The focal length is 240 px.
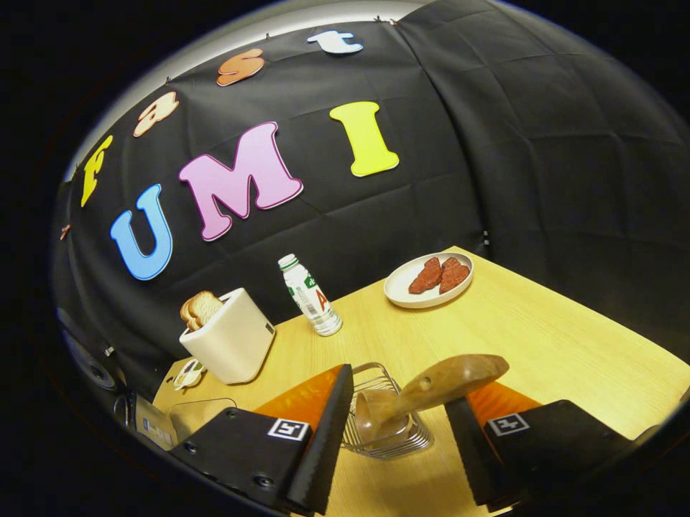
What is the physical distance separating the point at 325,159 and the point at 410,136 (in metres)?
0.301

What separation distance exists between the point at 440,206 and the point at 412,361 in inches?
24.10

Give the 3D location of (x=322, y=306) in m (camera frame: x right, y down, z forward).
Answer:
(-0.049, 0.112, 0.466)

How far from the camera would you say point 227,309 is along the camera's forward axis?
46.2 cm

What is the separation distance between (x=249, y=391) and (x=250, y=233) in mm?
495

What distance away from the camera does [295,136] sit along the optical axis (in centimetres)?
62.7

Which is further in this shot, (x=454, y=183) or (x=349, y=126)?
(x=454, y=183)

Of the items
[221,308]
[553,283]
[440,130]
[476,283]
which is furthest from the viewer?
[440,130]

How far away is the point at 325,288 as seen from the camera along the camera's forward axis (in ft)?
2.405

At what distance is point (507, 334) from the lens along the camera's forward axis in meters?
0.248

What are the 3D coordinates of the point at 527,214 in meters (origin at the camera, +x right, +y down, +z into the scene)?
(0.574, -0.171, 0.562)

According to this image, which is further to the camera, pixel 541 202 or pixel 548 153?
pixel 541 202

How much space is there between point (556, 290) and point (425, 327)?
0.603 m

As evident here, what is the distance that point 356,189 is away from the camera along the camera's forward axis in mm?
683

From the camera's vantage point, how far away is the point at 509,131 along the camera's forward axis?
19.21 inches

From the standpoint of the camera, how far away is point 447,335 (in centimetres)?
31.4

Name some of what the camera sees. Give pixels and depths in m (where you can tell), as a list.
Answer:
- wooden table [563, 337]: 0.181 m
- small bottle [307, 295]: 0.452 m
- clear container [200, 413]
- white toaster [225, 345]: 0.400 m
- wire chopstick holder [410, 441]
- wooden spoon [433, 388]

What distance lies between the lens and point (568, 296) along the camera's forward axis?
49.7 cm
